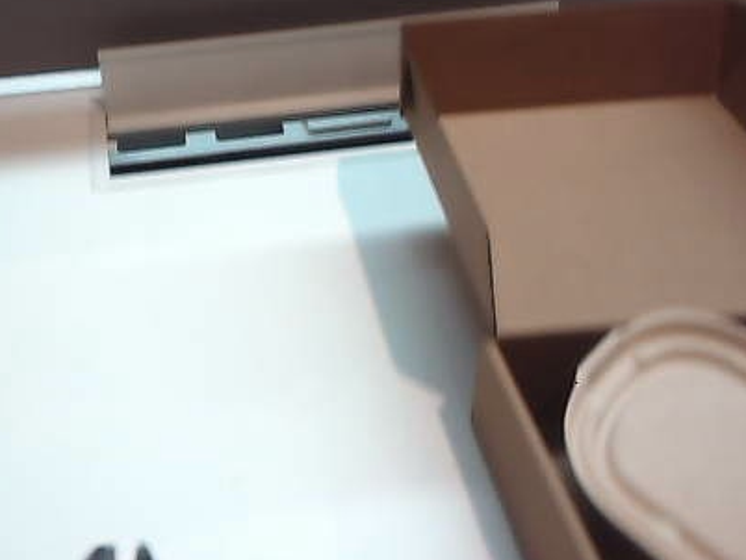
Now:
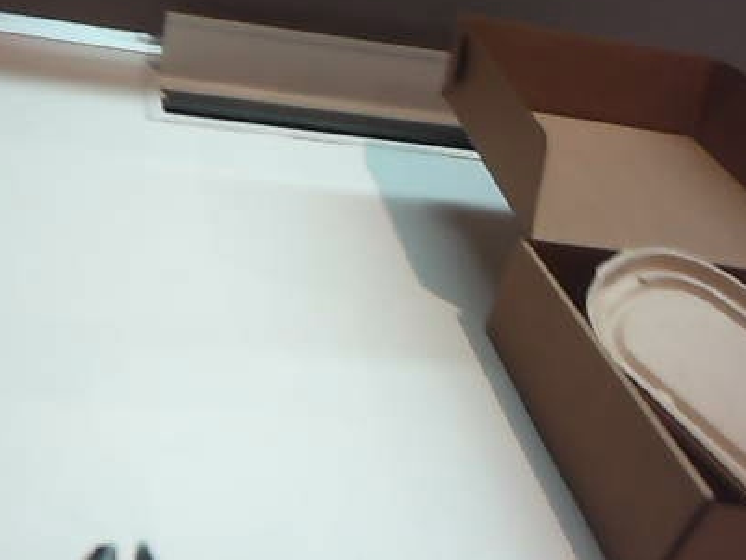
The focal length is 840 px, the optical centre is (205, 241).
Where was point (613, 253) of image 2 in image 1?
[599, 336]
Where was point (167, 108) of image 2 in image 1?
[115, 167]
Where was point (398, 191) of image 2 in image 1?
[372, 227]
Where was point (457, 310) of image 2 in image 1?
[439, 401]
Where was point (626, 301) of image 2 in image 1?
[619, 397]
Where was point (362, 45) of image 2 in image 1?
[324, 33]
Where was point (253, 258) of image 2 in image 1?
[205, 376]
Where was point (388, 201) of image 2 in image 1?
[363, 243]
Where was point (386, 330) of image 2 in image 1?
[355, 453]
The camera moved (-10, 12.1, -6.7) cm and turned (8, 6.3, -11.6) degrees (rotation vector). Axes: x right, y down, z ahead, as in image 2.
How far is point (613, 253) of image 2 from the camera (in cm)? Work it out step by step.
In image 1: (599, 336)
Lens distortion: small
Without the rotation = (599, 336) rotated by (-8, -6.3, 11.6) degrees = (464, 518)
Disparity in y = 518 − 253 = 265 px
Pixels from centre = 518 − 241 = 277 px
Depth = (focal length × move down − pixels from centre × move ahead) / disparity = (840 × 12.1 − 277 × (-6.7)) / 265 = (10164 − (-1855.9)) / 265 = 12019.9 / 265 = 45.4 cm
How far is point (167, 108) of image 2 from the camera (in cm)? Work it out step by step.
In image 1: (115, 167)
Lens distortion: small
Without the rotation = (115, 167) rotated by (-8, -6.3, 11.6) degrees = (26, 257)
Disparity in y = 257 − 108 = 149 px
Pixels from centre = 257 − 241 = 16 px
Depth = (focal length × move down − pixels from centre × move ahead) / disparity = (840 × 12.1 − 16 × (-6.7)) / 149 = (10164 − (-107.2)) / 149 = 10271.2 / 149 = 68.9 cm
